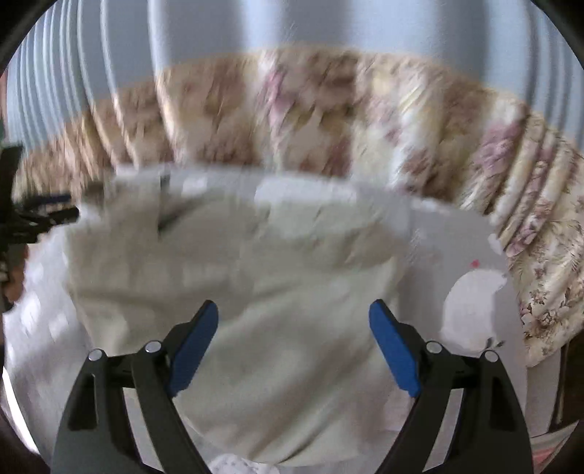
Given the spot at pixel (141,251) and the spot at pixel (427,144), return the one closer to the camera.
Answer: the spot at pixel (141,251)
Given the cloth at (274,291) and the spot at pixel (133,240), return the one closer to the camera.
Answer: the cloth at (274,291)
Given the spot at pixel (396,316) and the spot at pixel (187,344), return the one closer to the camera.
Answer: the spot at pixel (187,344)
What's the distance to the spot at pixel (172,72) from the camera position?
Answer: 12.8 inches
Could you estimate how far the spot at pixel (389,219) is from the camera?
Answer: 12.9 inches
How far from the spot at pixel (141,251) is the cloth at (274,291)?
Answer: 7.9 inches
